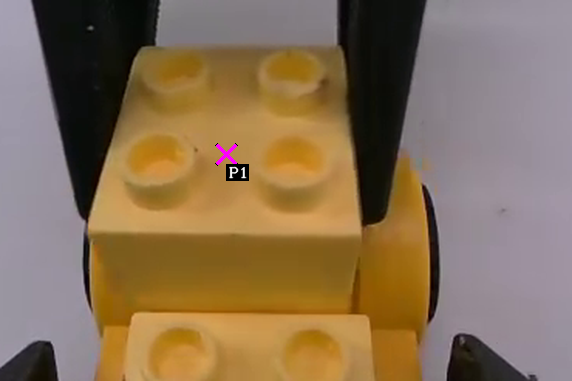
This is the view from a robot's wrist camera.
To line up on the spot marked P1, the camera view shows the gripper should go up.
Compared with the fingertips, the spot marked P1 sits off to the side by 0.4 centimetres to the left.
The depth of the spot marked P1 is 7.8 centimetres.
